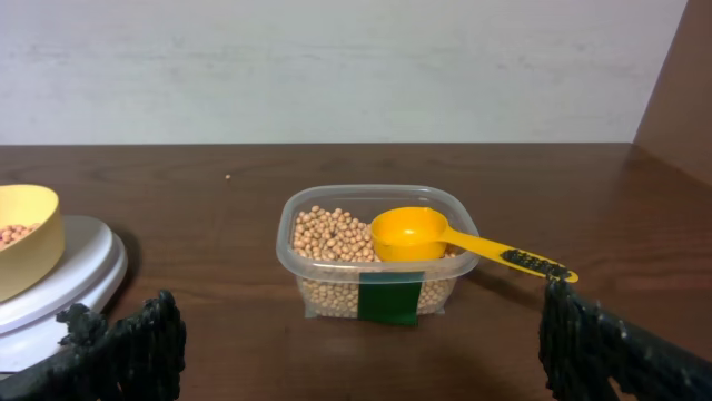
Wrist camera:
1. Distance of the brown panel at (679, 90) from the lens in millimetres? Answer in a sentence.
The camera's distance to the brown panel at (679, 90) comes out to 571 millimeters.
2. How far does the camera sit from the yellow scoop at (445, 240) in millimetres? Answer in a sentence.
The yellow scoop at (445, 240) is at a depth of 283 millimeters.
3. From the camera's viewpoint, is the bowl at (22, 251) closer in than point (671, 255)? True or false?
true
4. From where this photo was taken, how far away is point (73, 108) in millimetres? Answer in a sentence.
Measured from the camera, point (73, 108) is 560 millimeters away.
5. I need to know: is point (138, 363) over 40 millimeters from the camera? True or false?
true
